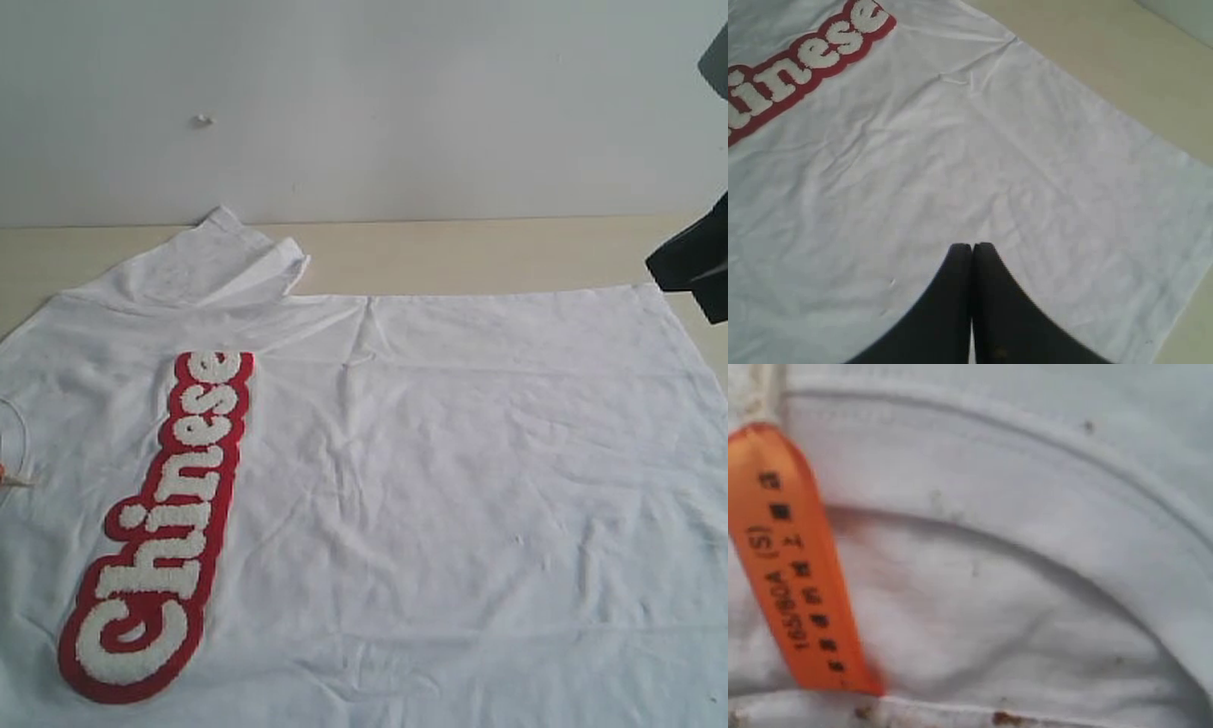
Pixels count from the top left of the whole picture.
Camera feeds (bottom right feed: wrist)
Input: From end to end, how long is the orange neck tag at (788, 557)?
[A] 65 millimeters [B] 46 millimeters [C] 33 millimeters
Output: [B]
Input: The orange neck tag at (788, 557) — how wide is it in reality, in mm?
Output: 14 millimeters
